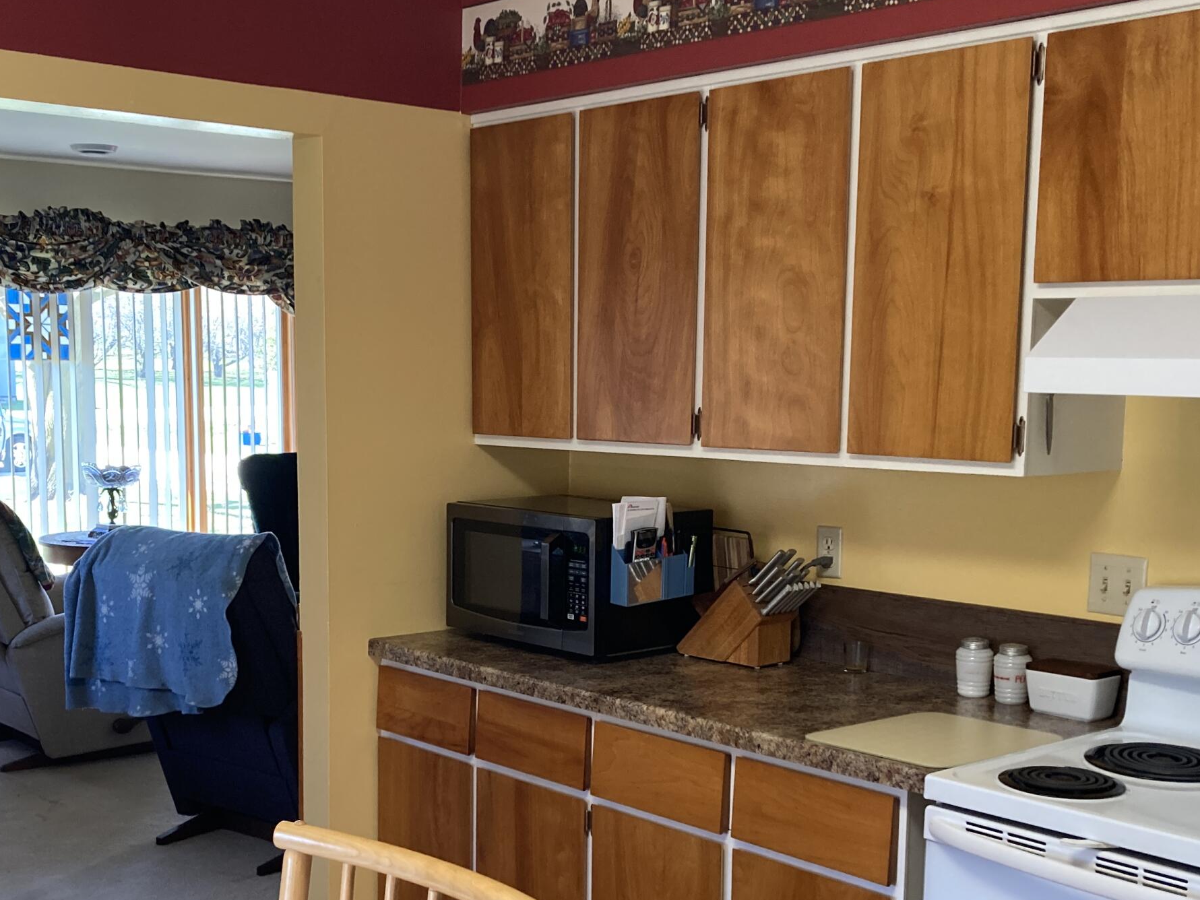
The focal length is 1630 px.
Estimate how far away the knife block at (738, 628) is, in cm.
363.9
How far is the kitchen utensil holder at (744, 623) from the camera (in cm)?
363.9
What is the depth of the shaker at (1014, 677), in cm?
318.6
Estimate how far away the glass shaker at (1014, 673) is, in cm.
318.6
